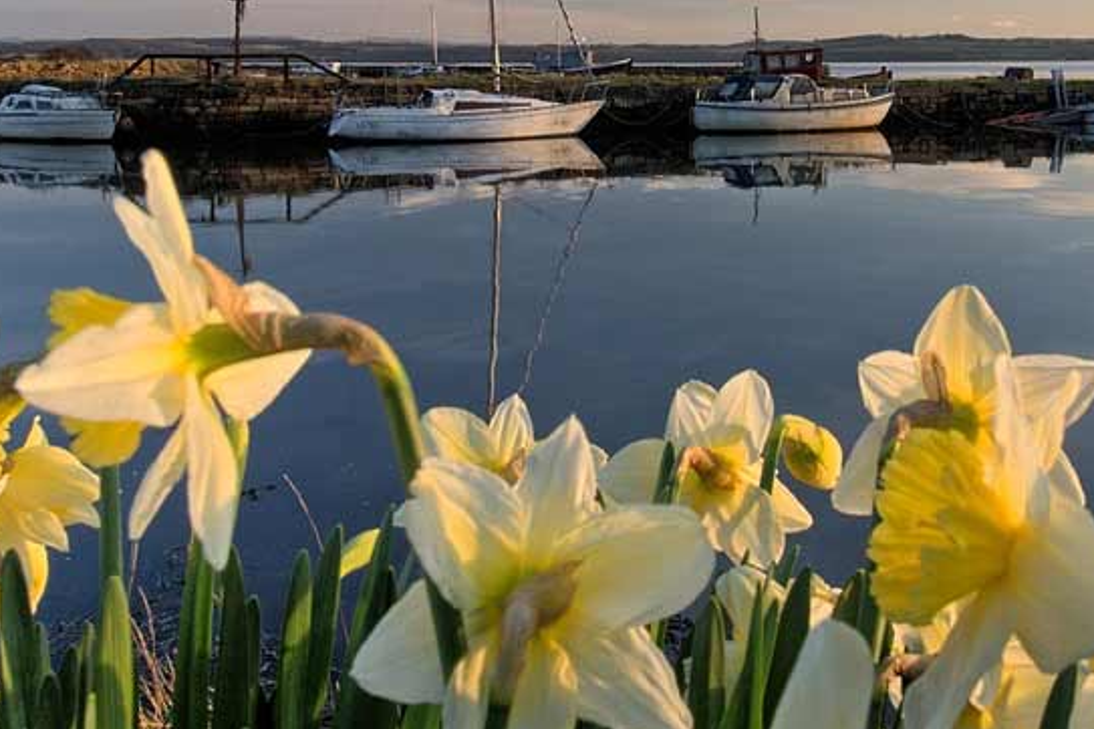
Q: please estimate depth for the daffodil petal located at x=1066, y=591
Tell me briefly.
A: About 16.7 inches from the camera.
Q: So how far away from us is the spot at x=1026, y=595 in this picture? Tell me briefly.
A: It's about 16.8 inches away.
Q: Check whether the distance from the camera to the daffodil located at x=166, y=369 exceeds 40 inches. Answer yes or no.
A: no
Q: Please tell me the depth of the spot at x=583, y=532 as seen from the camera. Tell me briefly.
A: Maybe 16.8 inches.
Q: What's the z-distance of the spot at x=25, y=472 from the camera? Tell me briefly.
A: That's 17.6 inches.
Q: The spot at x=1086, y=605 closer than 8 inches to the lens? Answer yes or no.
A: no
